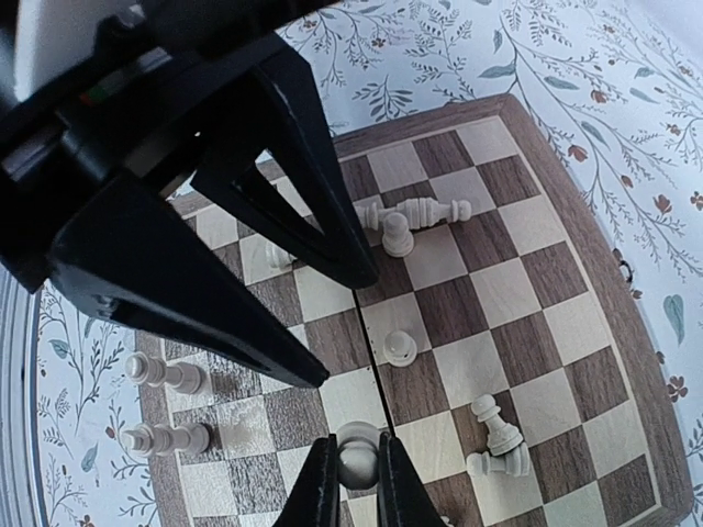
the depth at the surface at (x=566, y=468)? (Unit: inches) About 5.4 in
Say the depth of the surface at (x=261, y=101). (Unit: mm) About 96 mm
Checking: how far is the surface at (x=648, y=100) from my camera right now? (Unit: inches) About 9.2 in
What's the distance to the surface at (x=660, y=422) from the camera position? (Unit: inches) About 5.2 in
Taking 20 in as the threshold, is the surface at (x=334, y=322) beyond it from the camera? No
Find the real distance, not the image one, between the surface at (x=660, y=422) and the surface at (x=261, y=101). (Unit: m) About 0.225 m
